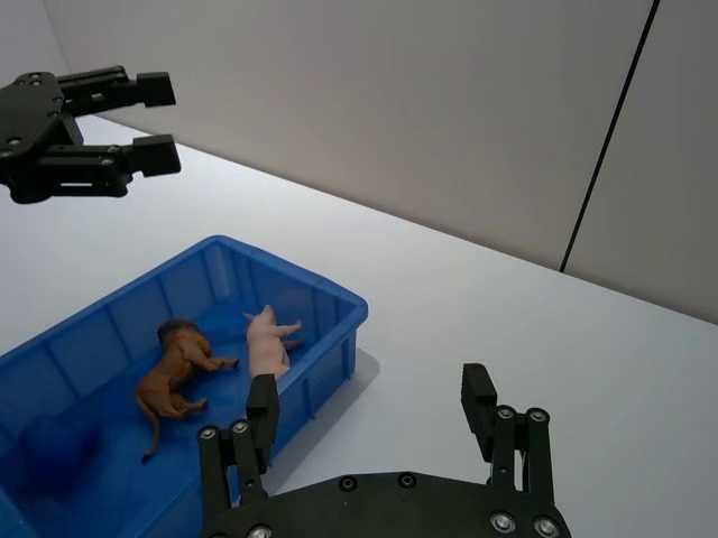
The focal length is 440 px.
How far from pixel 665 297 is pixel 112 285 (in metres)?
0.578

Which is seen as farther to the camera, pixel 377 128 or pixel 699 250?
pixel 377 128

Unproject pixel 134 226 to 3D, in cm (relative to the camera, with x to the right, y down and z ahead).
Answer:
(-28.6, -5.5, 56.4)

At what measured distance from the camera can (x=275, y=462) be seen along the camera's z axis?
31.2cm

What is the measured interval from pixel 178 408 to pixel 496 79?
411 mm

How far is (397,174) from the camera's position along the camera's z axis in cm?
55.5

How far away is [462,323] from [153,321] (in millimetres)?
281

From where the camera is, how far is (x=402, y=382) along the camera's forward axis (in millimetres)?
368

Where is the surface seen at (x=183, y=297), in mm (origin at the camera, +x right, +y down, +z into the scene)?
(-157, 26, 400)

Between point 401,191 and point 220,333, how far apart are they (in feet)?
0.950

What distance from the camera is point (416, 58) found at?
0.466 metres

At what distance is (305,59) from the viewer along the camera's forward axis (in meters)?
0.547

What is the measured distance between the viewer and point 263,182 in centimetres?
65.4

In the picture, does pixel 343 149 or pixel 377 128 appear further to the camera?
pixel 343 149

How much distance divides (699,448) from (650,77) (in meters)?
0.292

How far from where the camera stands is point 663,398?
35.4 centimetres

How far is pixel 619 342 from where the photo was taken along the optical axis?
0.402m

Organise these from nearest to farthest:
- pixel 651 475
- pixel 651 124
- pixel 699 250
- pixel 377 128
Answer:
pixel 651 475, pixel 651 124, pixel 699 250, pixel 377 128

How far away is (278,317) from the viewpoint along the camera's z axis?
412 mm

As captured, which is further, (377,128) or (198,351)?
(377,128)

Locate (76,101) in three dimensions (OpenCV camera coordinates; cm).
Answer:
(-16.0, -9.7, 25.1)

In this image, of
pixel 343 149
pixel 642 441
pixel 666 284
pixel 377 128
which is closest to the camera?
pixel 642 441

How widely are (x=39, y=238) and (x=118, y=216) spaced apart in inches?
3.63
